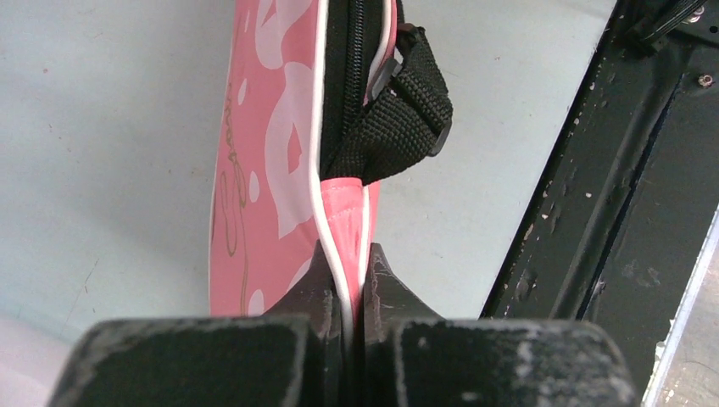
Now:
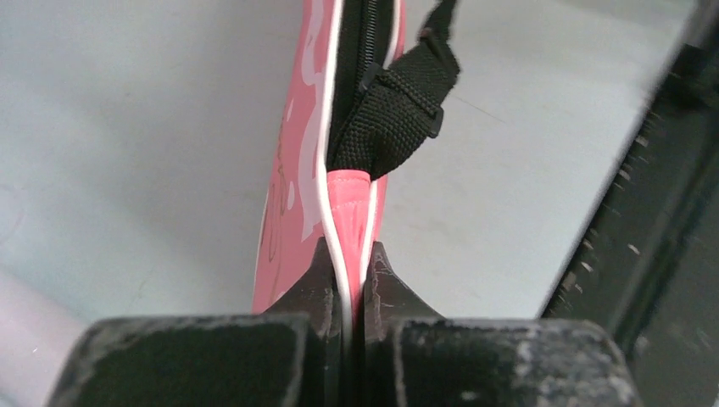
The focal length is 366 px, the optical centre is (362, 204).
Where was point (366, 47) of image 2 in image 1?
moved
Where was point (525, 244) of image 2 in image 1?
[484, 199]
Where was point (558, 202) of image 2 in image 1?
[514, 154]
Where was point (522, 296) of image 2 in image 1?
[483, 251]
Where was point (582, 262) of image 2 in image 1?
[541, 213]
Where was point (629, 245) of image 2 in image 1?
[585, 192]
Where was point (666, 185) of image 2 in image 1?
[617, 129]
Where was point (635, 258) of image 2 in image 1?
[591, 203]
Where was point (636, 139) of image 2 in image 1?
[586, 85]
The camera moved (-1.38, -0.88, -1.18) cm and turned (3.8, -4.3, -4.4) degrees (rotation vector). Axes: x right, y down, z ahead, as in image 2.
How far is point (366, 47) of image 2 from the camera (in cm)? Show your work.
In image 1: it moved, so can't triangulate
Depth ≈ 10.8 cm
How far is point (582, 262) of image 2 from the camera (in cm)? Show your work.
In image 1: (541, 213)
Lens distortion: small
Without the rotation = (541, 213) rotated by (-3.8, 4.3, 4.4) degrees = (575, 254)
Disparity in y = 254 − 262 = -8 px, too small to triangulate
Depth ≈ 28.6 cm
